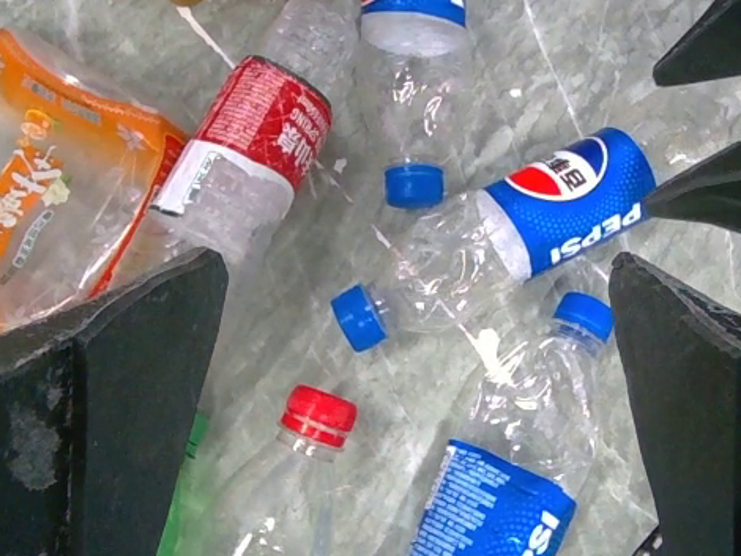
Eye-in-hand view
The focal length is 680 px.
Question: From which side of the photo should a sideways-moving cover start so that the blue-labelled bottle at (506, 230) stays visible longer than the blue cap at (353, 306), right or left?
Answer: Left

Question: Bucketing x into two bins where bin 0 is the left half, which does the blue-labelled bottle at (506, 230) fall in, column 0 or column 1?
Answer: Column 1

